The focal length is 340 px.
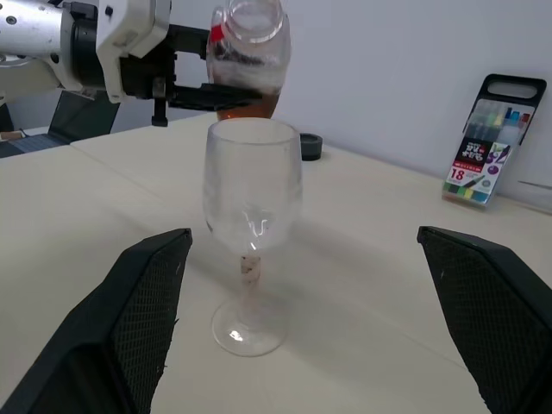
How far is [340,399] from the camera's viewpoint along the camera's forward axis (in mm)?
232

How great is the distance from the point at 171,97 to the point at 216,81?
0.119 feet

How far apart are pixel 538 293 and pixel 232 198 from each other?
0.509 feet

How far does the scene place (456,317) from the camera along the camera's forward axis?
3.26 inches

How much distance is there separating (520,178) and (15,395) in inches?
24.95

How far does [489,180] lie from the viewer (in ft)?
1.590

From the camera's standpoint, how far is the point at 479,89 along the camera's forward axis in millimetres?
525

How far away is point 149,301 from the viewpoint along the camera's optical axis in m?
0.071

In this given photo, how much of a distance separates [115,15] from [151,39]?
0.022m

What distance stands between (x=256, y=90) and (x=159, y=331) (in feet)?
0.727

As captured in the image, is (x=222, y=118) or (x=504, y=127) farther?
(x=504, y=127)

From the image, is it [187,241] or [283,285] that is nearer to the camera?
[187,241]

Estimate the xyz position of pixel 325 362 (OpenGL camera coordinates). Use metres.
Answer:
(0.042, -0.119, -0.258)

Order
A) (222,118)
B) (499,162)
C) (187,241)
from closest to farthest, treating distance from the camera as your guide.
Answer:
(187,241) → (222,118) → (499,162)

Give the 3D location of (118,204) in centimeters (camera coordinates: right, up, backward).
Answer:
(-20.0, 0.3, -44.3)

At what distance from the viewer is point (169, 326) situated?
83 millimetres

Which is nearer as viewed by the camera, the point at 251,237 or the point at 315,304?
the point at 251,237

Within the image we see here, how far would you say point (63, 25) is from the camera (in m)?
0.222

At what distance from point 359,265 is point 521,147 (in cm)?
35.0

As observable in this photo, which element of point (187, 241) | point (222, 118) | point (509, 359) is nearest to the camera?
point (509, 359)

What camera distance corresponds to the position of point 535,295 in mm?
63

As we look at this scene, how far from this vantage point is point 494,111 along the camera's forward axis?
0.499 m

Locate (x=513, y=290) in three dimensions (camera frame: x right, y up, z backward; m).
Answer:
(0.047, -0.016, -0.065)
